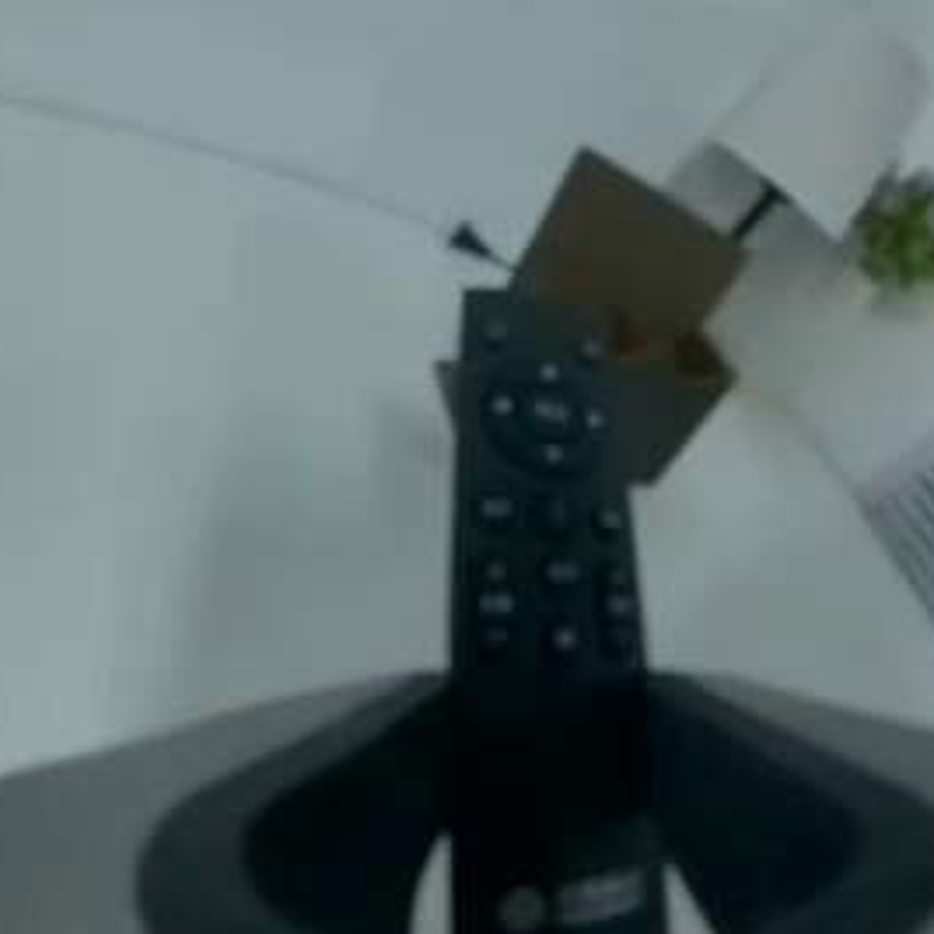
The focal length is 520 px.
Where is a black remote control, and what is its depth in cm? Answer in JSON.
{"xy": [547, 743], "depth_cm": 9.4}
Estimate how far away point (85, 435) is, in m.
0.171
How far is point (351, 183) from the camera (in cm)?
42.1
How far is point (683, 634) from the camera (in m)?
0.293
